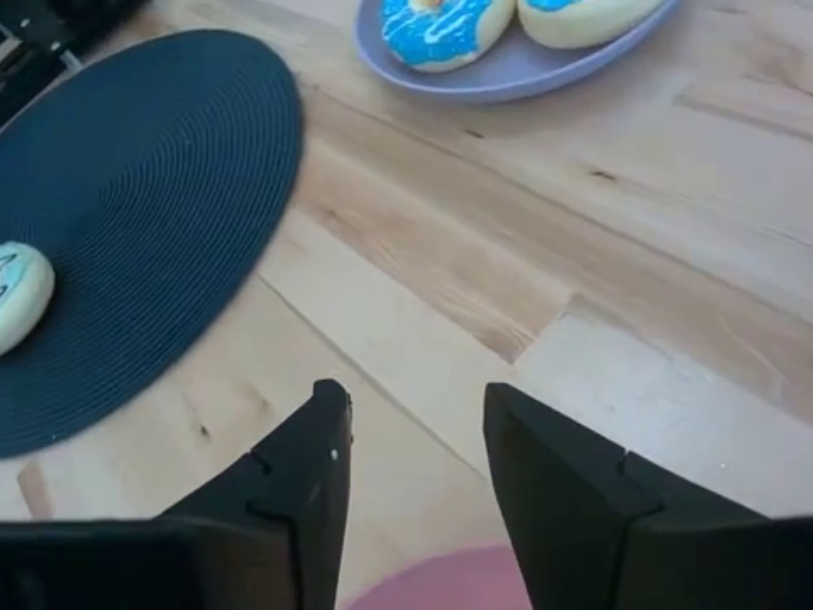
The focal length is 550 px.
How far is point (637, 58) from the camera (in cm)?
28.7
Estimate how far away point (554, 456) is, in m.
0.075
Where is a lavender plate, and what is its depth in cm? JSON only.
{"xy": [478, 83], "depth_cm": 31.0}
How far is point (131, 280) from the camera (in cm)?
34.6
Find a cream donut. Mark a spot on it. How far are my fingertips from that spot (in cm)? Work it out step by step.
Where the fingertips would meet: pixel (419, 405), depth ≈ 10.9 cm
Cream donut: pixel (441, 33), depth ≈ 30.5 cm
Forward = object depth − fingertip depth = 30.5 − 10.9 = 19.6 cm
Right of the fingertips ≈ 3.1 cm
Down from the fingertips ≈ -17.3 cm
Straight-line distance = √(forward² + right² + down²) = √(19.6² + 3.1² + (-17.3)²) = 26.3 cm
